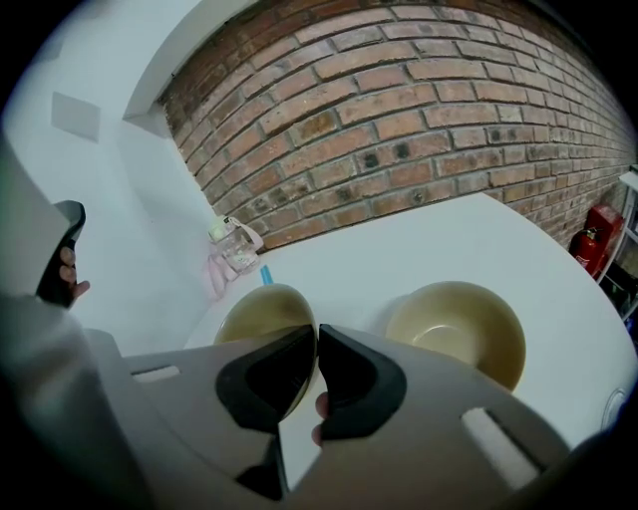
Is the camera more than 20 cm away from the surface at [428, 141]?
[1] No [2] Yes
[2] Yes

Estimate the distance from the camera to the surface at [253, 153].
[1] 33.4 cm [2] 70.5 cm [3] 48.6 cm
[1] 33.4 cm

Looking at this photo, what's the depth of the surface at [323, 294]?
[1] 25.1 cm [2] 108.5 cm [3] 52.2 cm
[1] 25.1 cm

Estimate how far from the lens the surface at [434, 163] is.
[1] 27.5 cm [2] 59.3 cm
[1] 27.5 cm

